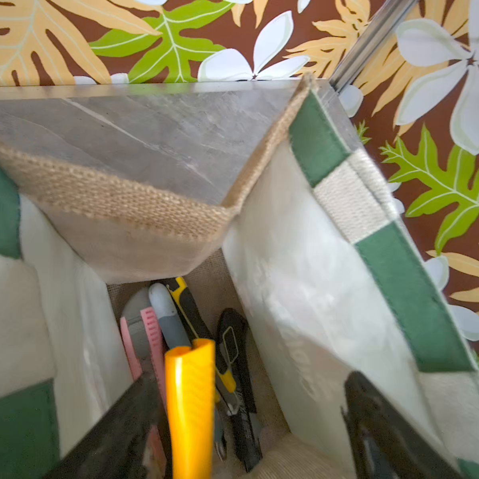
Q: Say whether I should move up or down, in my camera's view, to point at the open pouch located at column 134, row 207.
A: up
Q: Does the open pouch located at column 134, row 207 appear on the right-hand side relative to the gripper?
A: nope
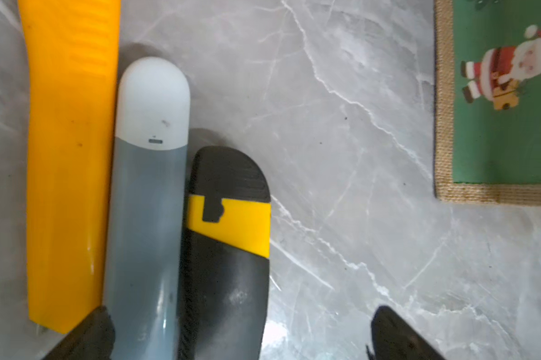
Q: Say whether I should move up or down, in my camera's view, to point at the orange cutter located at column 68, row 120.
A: up
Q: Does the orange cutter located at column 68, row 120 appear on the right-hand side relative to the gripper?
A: nope
